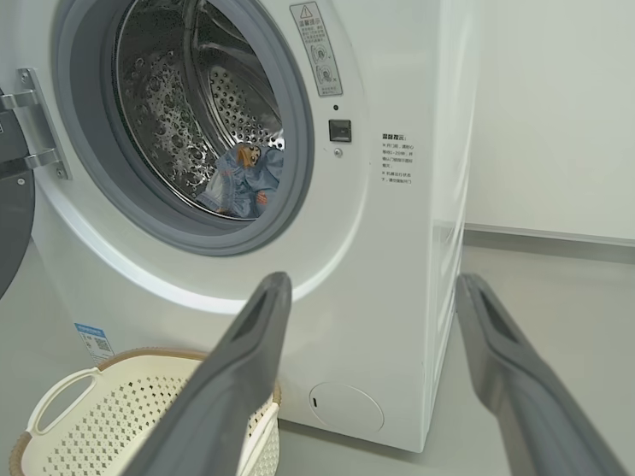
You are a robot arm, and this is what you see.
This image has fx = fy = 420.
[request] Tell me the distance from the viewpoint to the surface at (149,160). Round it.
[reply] 0.63m from the camera.
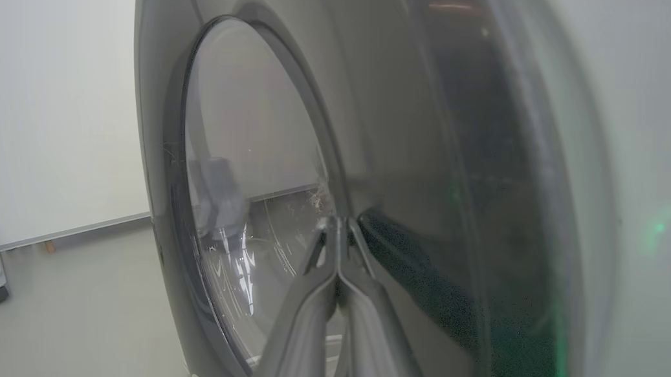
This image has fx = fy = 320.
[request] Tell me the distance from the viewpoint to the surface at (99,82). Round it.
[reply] 0.87m from the camera.
